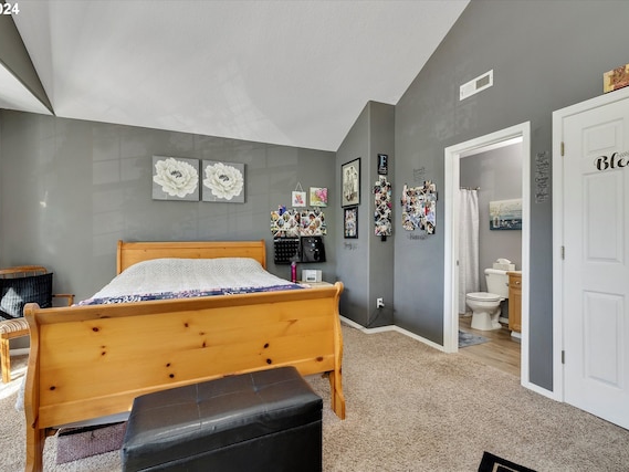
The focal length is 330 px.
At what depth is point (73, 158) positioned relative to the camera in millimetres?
3568

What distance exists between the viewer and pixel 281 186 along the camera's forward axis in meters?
4.47

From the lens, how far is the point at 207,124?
3938 mm

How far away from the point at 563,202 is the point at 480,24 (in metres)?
1.83

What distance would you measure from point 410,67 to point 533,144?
1.73 metres

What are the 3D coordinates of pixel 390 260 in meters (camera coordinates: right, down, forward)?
(0.96, 0.30, 4.04)

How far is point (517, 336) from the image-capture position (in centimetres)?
375

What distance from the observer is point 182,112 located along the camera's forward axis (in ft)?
12.2

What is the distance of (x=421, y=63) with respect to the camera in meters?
3.57

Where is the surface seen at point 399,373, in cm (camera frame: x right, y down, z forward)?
(74, 118, 279)

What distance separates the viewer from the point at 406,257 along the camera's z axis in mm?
3863

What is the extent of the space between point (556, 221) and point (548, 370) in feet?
3.61

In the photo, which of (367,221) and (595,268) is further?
(367,221)

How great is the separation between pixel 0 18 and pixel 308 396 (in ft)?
10.7

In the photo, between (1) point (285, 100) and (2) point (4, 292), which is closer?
(2) point (4, 292)

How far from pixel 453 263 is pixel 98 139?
4042mm

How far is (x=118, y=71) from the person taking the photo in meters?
3.11

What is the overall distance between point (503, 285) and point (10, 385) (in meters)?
5.21

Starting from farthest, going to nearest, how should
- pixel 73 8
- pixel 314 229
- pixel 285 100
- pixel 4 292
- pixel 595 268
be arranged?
pixel 314 229, pixel 285 100, pixel 4 292, pixel 73 8, pixel 595 268

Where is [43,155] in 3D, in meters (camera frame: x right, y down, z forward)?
(-2.81, -0.84, 3.45)

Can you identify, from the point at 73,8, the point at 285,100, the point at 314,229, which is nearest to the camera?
the point at 73,8

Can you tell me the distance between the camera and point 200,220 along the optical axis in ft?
13.4

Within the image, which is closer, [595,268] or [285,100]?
[595,268]
